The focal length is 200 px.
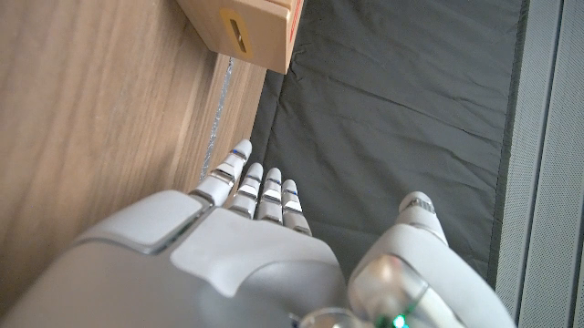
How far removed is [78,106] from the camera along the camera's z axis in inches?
4.06

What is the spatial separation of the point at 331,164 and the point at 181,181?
1.410ft

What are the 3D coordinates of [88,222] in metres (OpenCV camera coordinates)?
(-0.127, 0.029, 0.125)

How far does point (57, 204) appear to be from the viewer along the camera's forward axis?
4.12 inches

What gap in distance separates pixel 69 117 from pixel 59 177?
0.093ft

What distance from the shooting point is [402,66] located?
25.53 inches

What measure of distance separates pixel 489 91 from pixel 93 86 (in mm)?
983

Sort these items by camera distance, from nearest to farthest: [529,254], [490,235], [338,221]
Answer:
[338,221] → [490,235] → [529,254]

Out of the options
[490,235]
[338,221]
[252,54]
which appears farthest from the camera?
[490,235]

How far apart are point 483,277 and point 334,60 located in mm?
771

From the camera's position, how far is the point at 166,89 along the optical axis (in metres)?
0.17

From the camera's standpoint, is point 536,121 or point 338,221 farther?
point 536,121

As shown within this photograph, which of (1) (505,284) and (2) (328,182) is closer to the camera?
(2) (328,182)

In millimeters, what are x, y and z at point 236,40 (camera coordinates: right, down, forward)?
(-53, -110, 184)

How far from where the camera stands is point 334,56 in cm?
61.5

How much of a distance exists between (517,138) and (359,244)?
1506 millimetres

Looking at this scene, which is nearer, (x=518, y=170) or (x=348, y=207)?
(x=348, y=207)

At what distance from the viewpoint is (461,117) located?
663 mm

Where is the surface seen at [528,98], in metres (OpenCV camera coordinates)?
(1.493, -0.429, 1.299)

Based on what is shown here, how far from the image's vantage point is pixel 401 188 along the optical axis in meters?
0.61

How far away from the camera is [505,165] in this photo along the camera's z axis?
0.67 m

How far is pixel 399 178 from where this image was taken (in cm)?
61.4

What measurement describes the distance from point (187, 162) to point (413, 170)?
62.4cm
